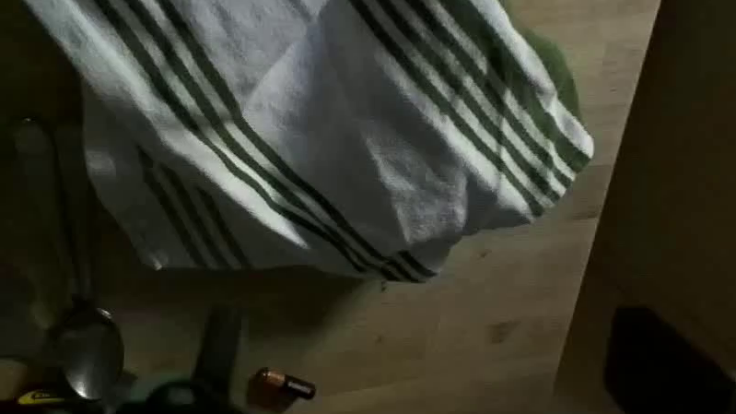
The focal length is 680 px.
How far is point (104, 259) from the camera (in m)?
0.443
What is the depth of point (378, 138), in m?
0.382
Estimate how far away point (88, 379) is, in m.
0.463
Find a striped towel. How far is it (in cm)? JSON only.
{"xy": [332, 125], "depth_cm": 38.8}
